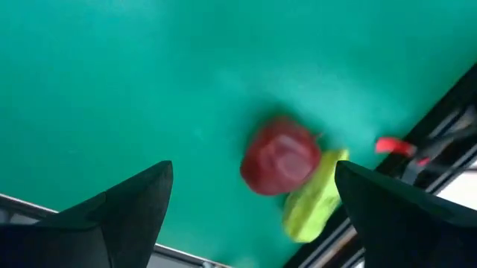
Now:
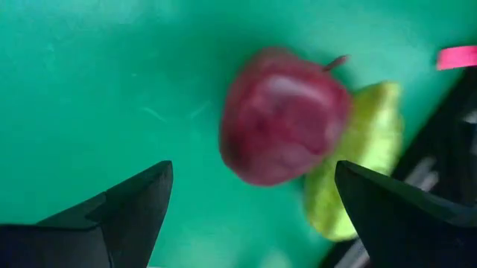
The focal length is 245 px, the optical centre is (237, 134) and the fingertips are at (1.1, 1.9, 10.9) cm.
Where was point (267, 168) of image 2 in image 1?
[268, 185]
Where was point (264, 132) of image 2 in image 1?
[270, 165]
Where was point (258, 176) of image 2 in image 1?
[261, 189]
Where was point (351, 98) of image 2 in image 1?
[321, 155]
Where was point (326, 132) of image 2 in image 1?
[304, 171]
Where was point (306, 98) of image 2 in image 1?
[297, 150]
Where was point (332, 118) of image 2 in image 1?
[308, 164]
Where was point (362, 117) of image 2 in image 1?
[325, 169]
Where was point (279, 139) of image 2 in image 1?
[277, 170]
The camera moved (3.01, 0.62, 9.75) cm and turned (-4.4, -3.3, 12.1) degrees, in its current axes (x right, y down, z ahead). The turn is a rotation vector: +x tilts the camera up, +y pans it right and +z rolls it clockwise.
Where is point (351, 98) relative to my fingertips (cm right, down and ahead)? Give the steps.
Match in image 1: (321, 155)
Lens distortion: small
With the camera's turn undone = (321, 155) rotated by (4.4, 3.3, -12.1) degrees = (338, 117)
Parallax in y = 117 - 98 = 19 px
Pixels from centre = 117 - 134 = -17 px
Depth = (focal length * move down - pixels from centre * move ahead) / parallax = (245 * 0.62 - (-17) * 9.75) / 19 = (151.9 - (-165.75)) / 19 = 317.65 / 19 = 16.7 cm
Right of the camera = (x - centre x) * depth / focal length = (351 - 237) * 16.7 / 245 = 7.8 cm
Down from the camera = (y - centre y) * depth / focal length = (98 - 134) * 16.7 / 245 = -2.5 cm
From the fingertips = (right, down, depth) - fingertips = (7.8, -2.5, 16.7) - (1.1, 1.9, 10.9) = (6.7, -4.4, 5.8) cm
Between the fingers? no
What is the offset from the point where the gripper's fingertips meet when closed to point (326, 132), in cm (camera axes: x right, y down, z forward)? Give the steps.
Match in image 1: (304, 171)
Lens distortion: small
With the camera's turn undone = (304, 171) rotated by (4.4, 3.3, -12.1) degrees = (323, 136)
Parallax in y = 136 - 132 = 4 px, too small to triangulate
Depth by eye: about 12.9 cm
Right of the camera = (x - centre x) * depth / focal length = (326 - 237) * 12.9 / 245 = 4.7 cm
Down from the camera = (y - centre y) * depth / focal length = (132 - 134) * 12.9 / 245 = -0.1 cm
From the fingertips = (right, down, depth) - fingertips = (4.7, -0.1, 12.9) - (1.1, 1.9, 10.9) = (3.6, -2.0, 2.0) cm
Between the fingers? no
